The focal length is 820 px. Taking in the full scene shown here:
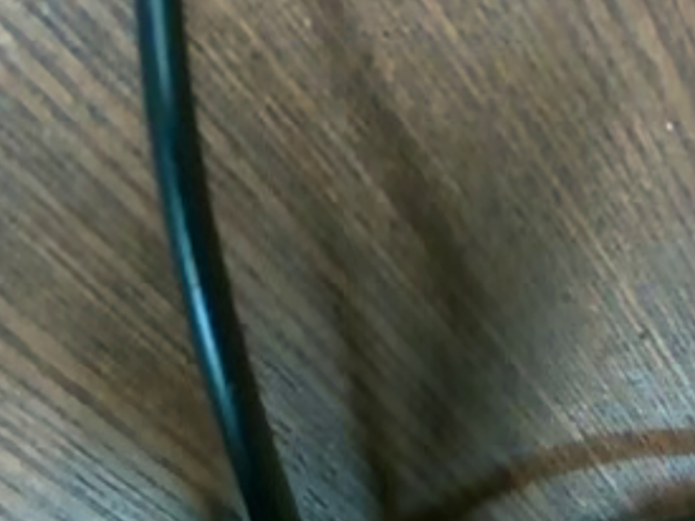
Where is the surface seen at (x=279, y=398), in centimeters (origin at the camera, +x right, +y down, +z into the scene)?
(-0.8, 1.5, 9.1)

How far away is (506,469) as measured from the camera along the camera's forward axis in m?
0.103

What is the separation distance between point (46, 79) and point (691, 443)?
0.091 metres

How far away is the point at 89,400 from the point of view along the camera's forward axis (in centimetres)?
8.6

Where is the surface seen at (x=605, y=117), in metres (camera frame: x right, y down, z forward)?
(0.027, -0.015, 0.085)

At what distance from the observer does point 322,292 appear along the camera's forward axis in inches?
3.40

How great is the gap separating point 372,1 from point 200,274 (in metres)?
0.031

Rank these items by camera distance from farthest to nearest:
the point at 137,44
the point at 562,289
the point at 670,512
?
the point at 670,512 → the point at 562,289 → the point at 137,44

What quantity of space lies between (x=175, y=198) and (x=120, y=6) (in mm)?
18

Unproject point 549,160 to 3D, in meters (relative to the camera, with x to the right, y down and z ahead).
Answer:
(0.021, -0.010, 0.086)

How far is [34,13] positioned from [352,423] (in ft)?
0.179

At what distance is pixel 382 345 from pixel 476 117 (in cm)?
2.7

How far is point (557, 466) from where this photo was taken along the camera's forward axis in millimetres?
105

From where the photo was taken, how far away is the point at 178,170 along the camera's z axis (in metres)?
0.077

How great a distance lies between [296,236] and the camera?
0.273 feet

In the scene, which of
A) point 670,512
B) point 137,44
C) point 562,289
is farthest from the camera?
point 670,512

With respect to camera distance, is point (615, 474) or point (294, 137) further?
point (615, 474)

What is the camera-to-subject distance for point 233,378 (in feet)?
0.289

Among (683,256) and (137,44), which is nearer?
(137,44)

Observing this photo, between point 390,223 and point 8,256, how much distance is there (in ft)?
0.123

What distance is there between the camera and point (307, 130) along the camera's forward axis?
3.10 inches

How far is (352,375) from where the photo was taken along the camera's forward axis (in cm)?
9.2

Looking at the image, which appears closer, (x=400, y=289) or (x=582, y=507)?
(x=400, y=289)
